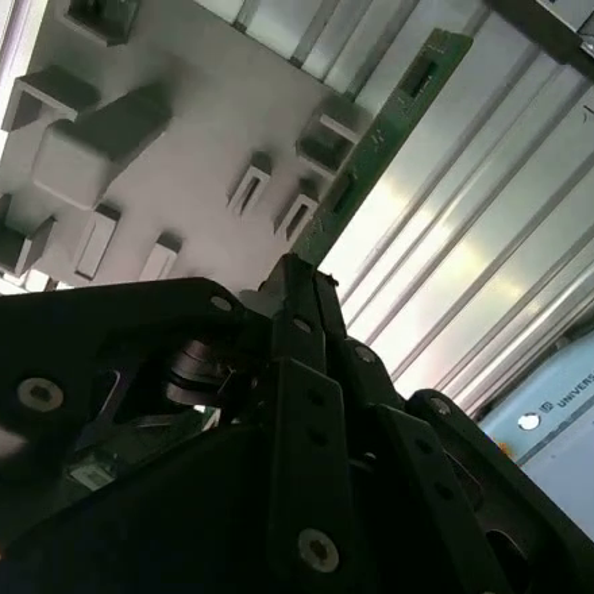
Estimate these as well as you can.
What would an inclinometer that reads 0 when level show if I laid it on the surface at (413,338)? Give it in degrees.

0°

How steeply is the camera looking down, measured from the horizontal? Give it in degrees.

61°

